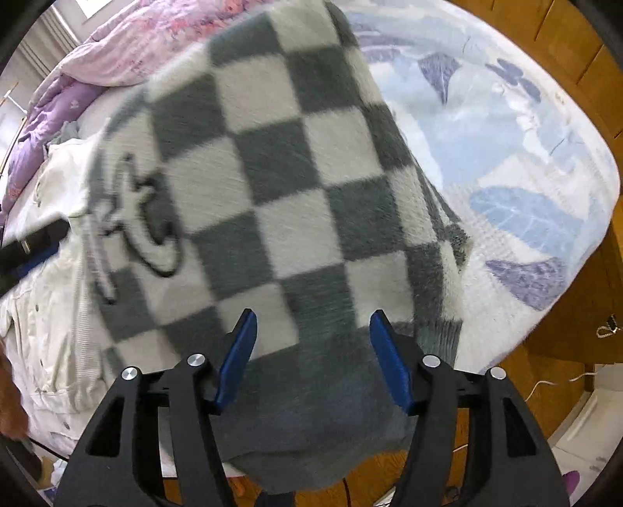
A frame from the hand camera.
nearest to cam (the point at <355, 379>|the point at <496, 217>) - the point at <355, 379>
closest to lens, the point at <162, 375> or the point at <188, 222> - the point at <162, 375>
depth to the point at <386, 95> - 234 millimeters
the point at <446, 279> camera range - 152 millimeters
